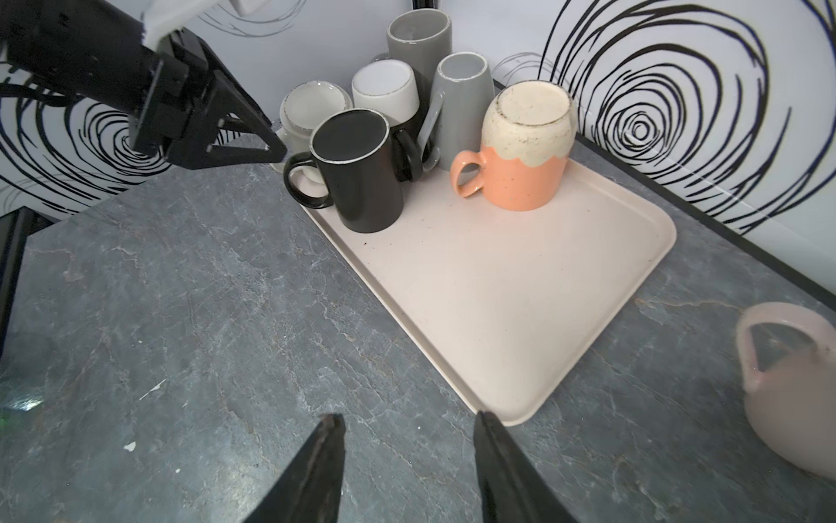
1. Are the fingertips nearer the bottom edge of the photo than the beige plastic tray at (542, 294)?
Yes.
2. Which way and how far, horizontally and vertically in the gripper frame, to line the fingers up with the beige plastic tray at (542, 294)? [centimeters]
Right: 13.1 centimeters and down: 6.6 centimeters.
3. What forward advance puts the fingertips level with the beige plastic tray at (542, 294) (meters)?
0.171 meters.
